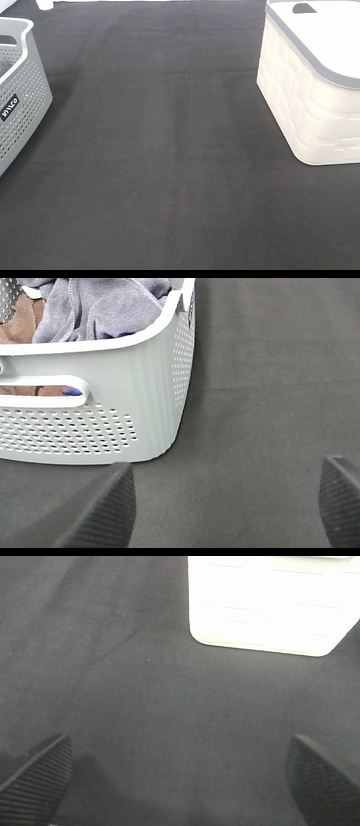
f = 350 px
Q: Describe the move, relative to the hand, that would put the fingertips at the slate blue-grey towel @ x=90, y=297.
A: 0.162 m to the left, 0.025 m up, 0.358 m forward
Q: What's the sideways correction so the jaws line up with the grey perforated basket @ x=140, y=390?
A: 0.069 m to the left
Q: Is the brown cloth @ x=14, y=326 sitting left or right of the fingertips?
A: left
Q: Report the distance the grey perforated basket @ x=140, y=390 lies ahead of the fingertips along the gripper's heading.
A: 0.180 m
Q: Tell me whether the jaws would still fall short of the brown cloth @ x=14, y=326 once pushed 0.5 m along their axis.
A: no
